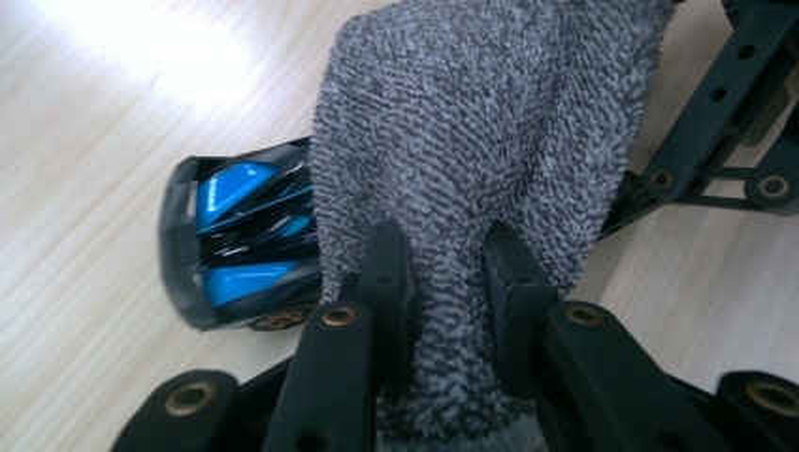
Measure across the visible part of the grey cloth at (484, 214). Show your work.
True size ≈ 7.7 cm
Endpoints: (310, 163), (592, 246)
Apparent size = √((592 - 310)² + (246 - 163)²) = 294 px
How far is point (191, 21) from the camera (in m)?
0.241
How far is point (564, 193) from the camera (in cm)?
9.6
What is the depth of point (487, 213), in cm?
9.4
